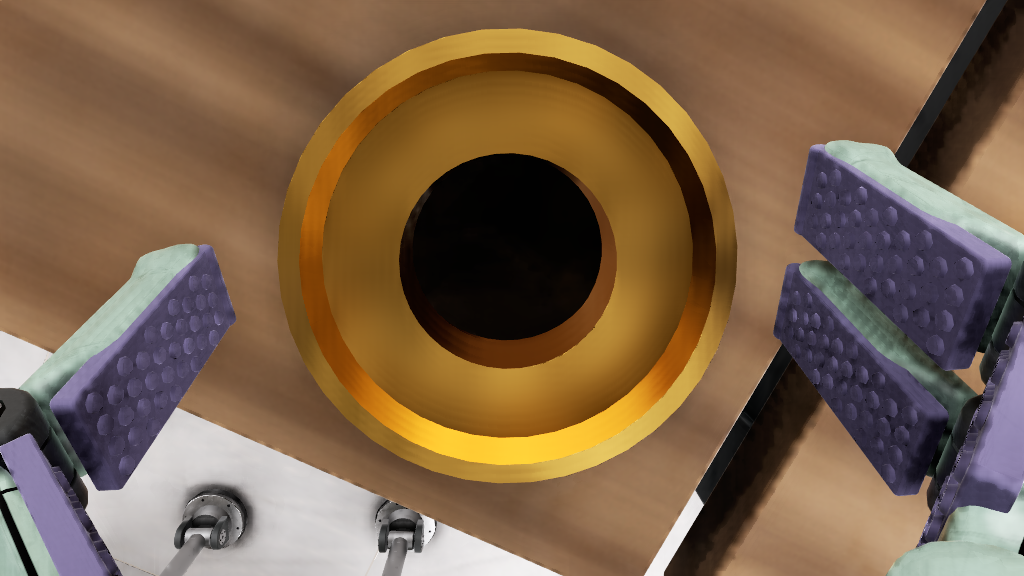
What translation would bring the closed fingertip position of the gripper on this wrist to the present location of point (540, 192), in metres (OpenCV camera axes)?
(0.009, -0.023, 0.051)

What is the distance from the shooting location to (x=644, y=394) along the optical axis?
14.5 cm

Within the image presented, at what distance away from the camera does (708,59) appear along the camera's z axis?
176mm

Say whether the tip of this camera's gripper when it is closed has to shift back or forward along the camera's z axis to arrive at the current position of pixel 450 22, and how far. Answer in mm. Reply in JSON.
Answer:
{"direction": "forward", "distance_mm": 42}

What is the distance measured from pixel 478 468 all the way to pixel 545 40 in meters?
0.093

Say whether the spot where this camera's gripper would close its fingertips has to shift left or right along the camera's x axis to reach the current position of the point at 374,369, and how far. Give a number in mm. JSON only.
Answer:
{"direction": "left", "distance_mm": 32}

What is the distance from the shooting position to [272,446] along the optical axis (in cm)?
19.6

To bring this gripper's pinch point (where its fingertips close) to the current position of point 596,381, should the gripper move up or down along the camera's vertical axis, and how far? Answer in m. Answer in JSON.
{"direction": "down", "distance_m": 0.027}

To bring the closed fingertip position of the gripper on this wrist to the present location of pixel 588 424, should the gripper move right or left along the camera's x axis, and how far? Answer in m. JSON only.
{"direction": "right", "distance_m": 0.019}

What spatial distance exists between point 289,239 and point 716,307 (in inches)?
3.64

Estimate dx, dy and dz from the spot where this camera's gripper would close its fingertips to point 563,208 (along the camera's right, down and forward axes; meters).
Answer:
(0.016, -0.019, 0.052)

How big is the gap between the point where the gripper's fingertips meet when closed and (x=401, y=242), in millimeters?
28

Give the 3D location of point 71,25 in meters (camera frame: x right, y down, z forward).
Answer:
(-0.121, -0.072, 0.171)

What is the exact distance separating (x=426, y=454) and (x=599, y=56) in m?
0.093

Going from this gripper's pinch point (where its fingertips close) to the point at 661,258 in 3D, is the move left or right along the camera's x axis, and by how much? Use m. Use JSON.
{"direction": "right", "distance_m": 0.035}

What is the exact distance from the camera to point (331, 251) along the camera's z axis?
0.142 metres

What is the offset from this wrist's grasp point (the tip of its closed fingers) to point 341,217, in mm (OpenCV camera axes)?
(-38, -11, 10)

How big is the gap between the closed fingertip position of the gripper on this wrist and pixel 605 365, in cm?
3.7

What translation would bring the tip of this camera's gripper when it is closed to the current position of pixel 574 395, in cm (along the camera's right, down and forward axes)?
(1.6, 3.0, 1.9)

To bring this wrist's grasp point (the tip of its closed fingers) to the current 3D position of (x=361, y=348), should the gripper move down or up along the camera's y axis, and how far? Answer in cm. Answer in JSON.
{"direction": "down", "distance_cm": 1.9}
